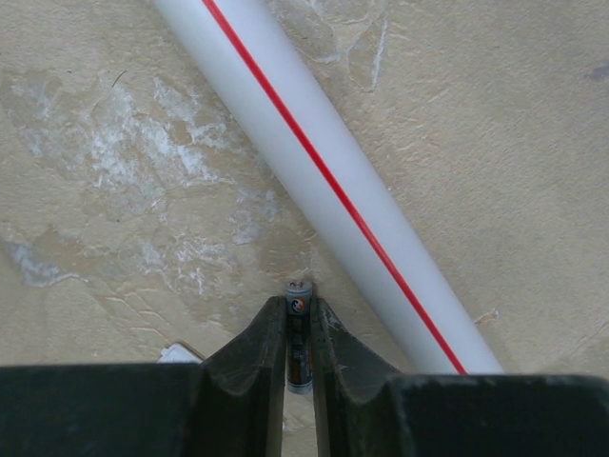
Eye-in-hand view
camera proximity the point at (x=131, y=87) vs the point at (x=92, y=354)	point at (x=131, y=87)
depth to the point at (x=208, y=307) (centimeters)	15.2
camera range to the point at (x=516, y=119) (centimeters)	13.5
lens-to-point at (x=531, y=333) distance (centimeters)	15.6
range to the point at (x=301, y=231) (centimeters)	14.4
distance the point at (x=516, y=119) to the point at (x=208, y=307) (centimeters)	12.4
